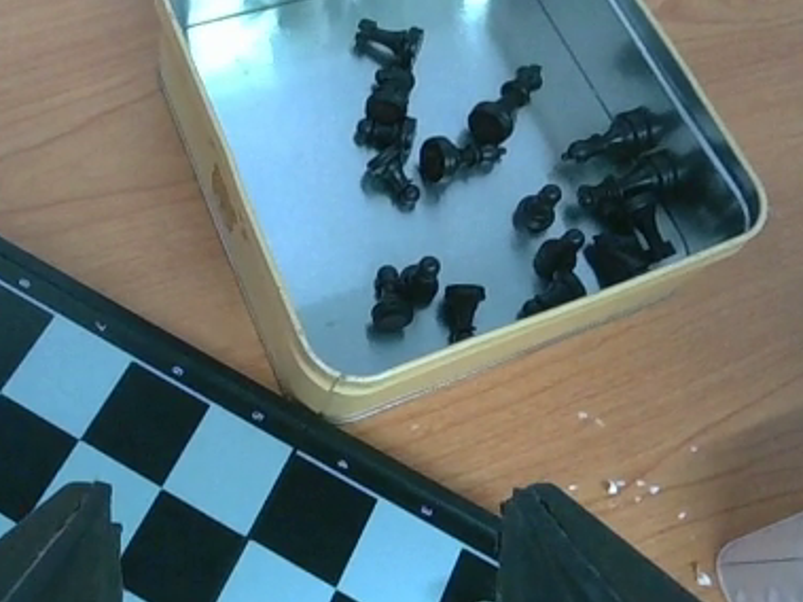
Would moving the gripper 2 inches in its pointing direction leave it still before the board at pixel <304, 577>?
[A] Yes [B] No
A
